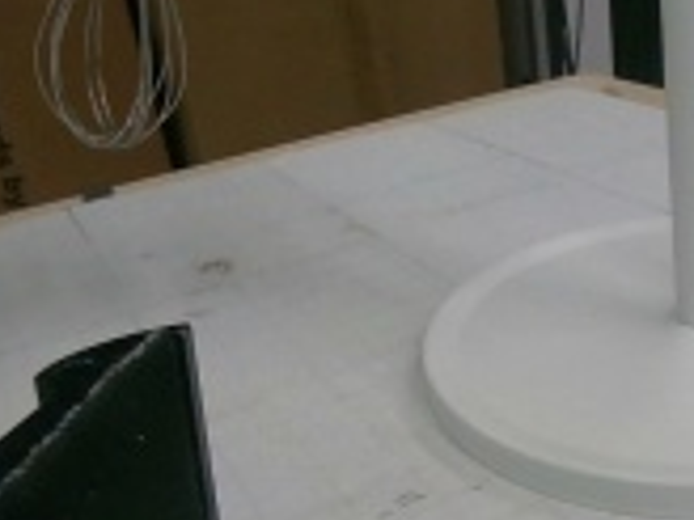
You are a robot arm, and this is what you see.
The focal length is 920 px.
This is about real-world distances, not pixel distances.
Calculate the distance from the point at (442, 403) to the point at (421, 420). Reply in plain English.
Close to 1.6 centimeters.

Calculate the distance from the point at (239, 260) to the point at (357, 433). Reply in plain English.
Close to 20.1 centimeters.

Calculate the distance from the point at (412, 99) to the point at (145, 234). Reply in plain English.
Close to 140.4 centimeters.

